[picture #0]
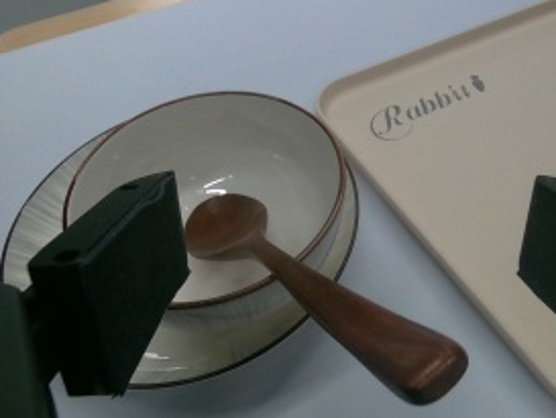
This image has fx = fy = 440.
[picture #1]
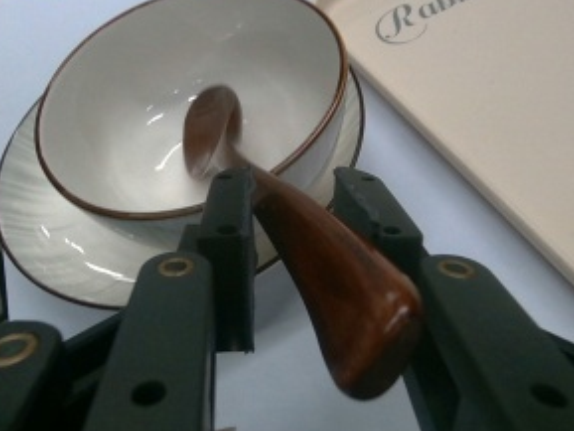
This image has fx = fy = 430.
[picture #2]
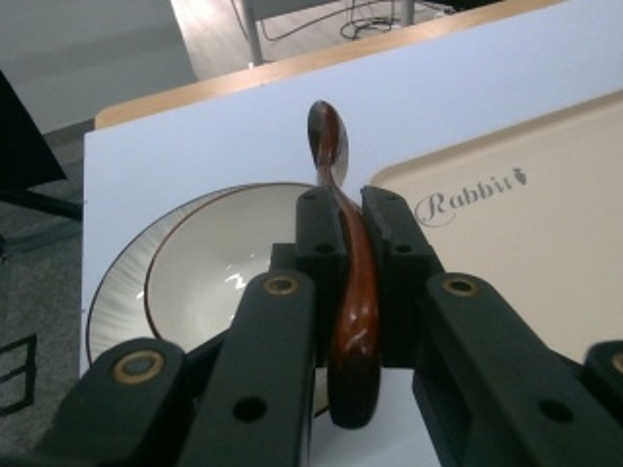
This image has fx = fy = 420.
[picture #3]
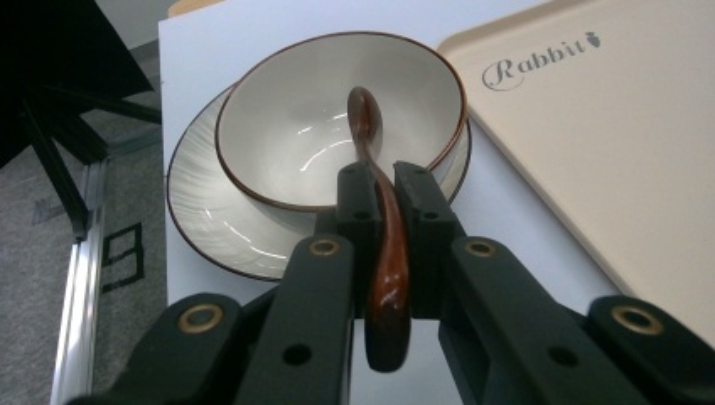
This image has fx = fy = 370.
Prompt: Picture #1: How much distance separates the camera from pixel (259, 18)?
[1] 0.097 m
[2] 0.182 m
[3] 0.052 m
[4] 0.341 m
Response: [2] 0.182 m

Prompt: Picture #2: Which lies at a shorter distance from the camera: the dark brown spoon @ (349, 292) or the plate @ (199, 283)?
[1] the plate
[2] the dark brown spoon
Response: [2] the dark brown spoon

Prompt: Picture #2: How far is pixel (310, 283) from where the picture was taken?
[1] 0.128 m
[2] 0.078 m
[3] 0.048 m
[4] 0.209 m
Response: [2] 0.078 m

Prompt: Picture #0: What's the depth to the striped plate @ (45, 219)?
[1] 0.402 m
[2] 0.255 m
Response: [2] 0.255 m

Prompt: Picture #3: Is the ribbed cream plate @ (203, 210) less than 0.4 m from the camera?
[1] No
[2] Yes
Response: [2] Yes

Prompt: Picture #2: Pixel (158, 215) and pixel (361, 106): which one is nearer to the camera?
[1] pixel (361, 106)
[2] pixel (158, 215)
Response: [2] pixel (158, 215)

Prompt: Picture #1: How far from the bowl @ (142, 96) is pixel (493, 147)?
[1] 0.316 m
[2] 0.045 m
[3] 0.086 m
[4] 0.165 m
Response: [4] 0.165 m

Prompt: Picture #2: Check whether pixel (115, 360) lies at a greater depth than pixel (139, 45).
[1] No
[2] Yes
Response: [1] No

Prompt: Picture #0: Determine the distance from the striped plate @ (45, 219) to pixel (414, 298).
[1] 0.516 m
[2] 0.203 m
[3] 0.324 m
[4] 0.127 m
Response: [2] 0.203 m

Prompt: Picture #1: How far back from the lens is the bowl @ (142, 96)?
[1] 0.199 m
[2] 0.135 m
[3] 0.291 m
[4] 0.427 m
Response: [1] 0.199 m

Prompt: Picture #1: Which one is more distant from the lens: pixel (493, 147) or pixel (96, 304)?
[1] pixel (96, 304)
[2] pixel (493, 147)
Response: [2] pixel (493, 147)

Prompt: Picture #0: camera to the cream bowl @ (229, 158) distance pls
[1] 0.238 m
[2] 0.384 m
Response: [1] 0.238 m

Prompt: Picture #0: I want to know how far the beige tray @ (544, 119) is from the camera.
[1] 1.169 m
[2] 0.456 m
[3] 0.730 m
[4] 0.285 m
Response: [4] 0.285 m

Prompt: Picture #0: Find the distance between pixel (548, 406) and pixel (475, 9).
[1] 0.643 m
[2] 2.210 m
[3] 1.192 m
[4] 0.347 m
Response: [4] 0.347 m

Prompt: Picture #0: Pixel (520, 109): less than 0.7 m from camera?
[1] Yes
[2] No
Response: [1] Yes

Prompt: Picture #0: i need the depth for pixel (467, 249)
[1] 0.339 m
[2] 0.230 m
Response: [2] 0.230 m

